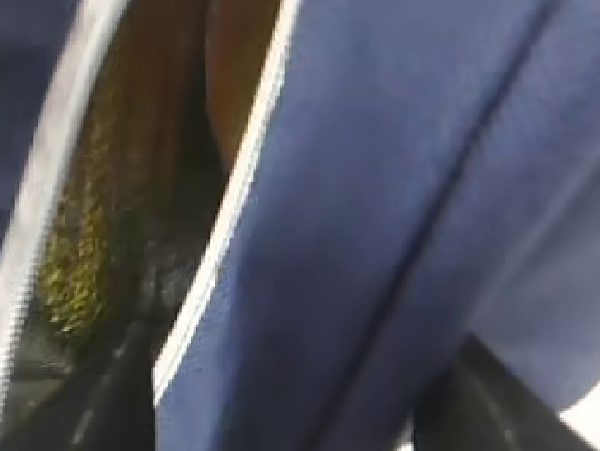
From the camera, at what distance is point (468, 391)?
97 millimetres

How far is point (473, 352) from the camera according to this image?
0.348ft

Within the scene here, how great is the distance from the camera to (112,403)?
9.5 cm

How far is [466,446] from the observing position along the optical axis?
3.72 inches

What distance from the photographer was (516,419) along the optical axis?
91 millimetres

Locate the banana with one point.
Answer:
(78, 236)

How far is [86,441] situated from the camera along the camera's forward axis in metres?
0.087

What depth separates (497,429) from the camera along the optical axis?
89mm

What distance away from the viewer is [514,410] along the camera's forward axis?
0.093 metres

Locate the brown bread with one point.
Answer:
[250,16]
